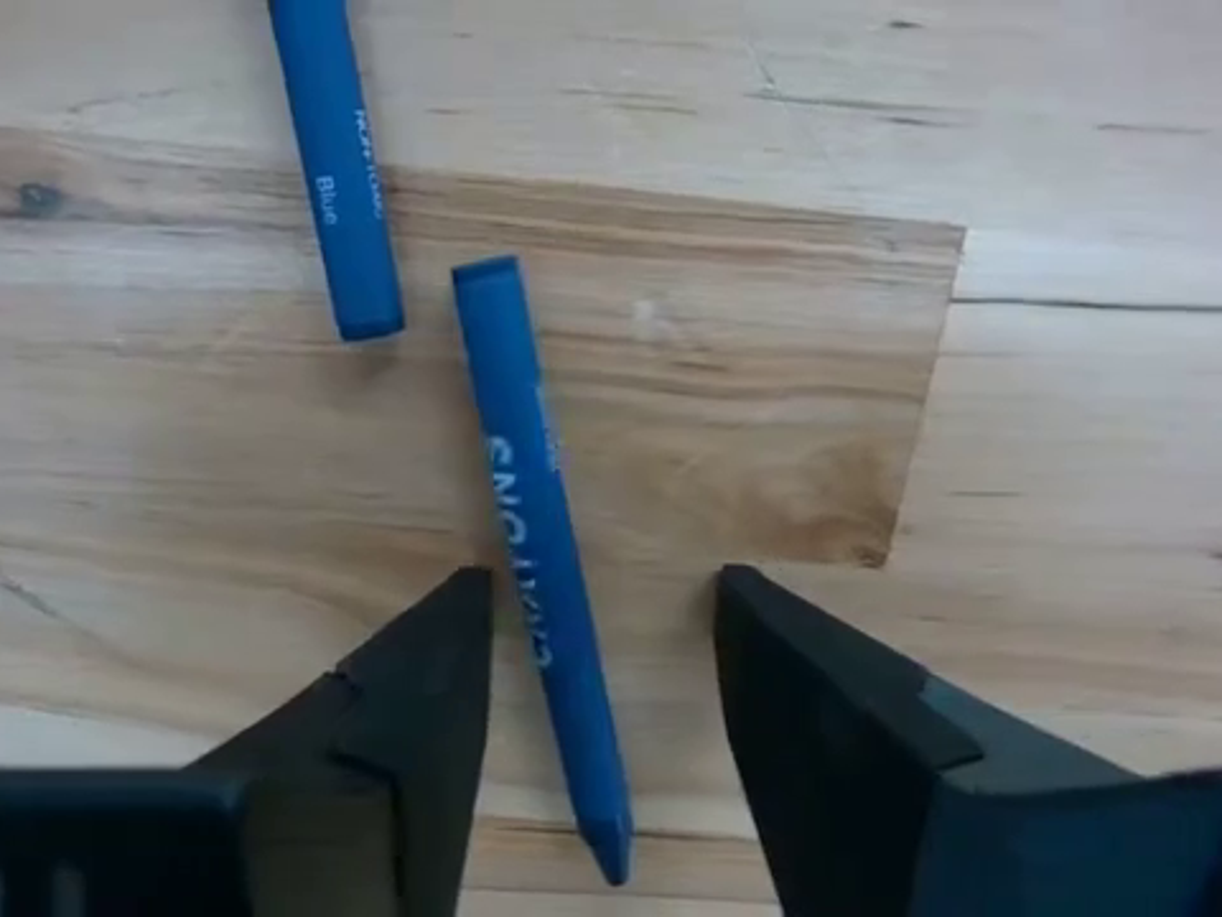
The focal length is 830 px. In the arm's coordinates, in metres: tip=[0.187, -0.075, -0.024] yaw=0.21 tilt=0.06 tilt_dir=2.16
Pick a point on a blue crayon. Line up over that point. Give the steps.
Blue crayon: at (492, 306)
Going straight down, the gripper lands at: (616, 610)
Gap right in the image ≈ -0.015 m
Gap up in the image ≈ 0.041 m
Image right, in the arm's axes = (cos(yaw), sin(yaw)) = (cos(0.21), sin(0.21)) = (0.978, 0.208)
Image up, in the arm's axes = (-sin(yaw), cos(yaw)) = (-0.208, 0.978)
Move = gap right * image right + gap up * image up = -0.015 * (0.978, 0.208) + 0.041 * (-0.208, 0.978) = (-0.023, 0.037) m
Goal = tip + move = (0.187, -0.075) + (-0.023, 0.037) = (0.164, -0.038) m
Length of the move = sqrt((-0.023)^2 + 0.037^2) = 0.044 m
Lined up before moving (within 0.02 m)? 0.044 >= 0.02, so no
